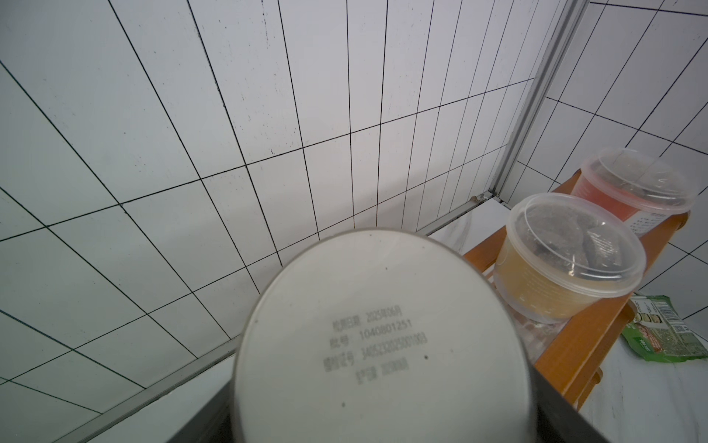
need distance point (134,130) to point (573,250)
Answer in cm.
35

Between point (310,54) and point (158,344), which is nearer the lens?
point (310,54)

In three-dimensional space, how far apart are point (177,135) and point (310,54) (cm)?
15

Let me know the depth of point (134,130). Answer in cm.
22

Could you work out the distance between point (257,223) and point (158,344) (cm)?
22

